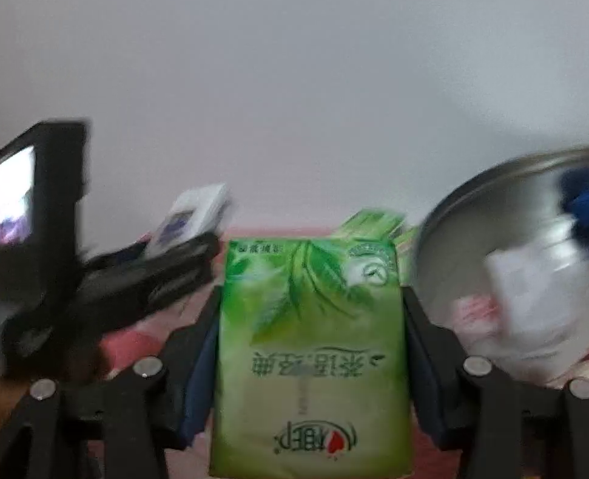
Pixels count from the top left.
the round metal tin at pixel (x=473, y=224) depth: 9.6 inches.
camera range gap the point at (x=324, y=451) over the point at (x=536, y=416): 0.8 inches.
distance to the point at (x=556, y=259) minus distance to the green tissue pack at pixel (x=312, y=358): 4.9 inches.
nearest pick (the point at (x=231, y=470), the point at (x=334, y=257)): The point at (x=231, y=470).
lens-to-point at (x=85, y=397) distance: 2.9 inches.
